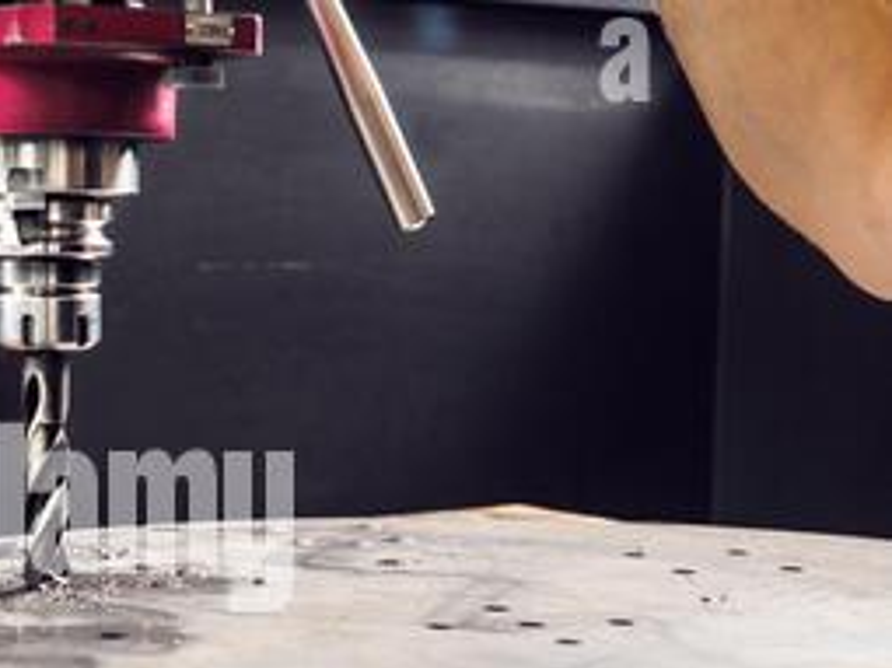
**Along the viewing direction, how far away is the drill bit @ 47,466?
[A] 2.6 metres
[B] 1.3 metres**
B

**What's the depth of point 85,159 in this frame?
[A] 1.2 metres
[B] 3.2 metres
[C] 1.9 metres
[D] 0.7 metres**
A

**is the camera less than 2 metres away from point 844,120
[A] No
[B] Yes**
B

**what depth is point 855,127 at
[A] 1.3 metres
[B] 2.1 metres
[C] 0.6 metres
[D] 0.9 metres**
A

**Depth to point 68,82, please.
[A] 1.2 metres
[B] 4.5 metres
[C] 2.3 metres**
A

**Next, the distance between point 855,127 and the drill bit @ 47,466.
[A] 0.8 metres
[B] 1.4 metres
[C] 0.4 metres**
C

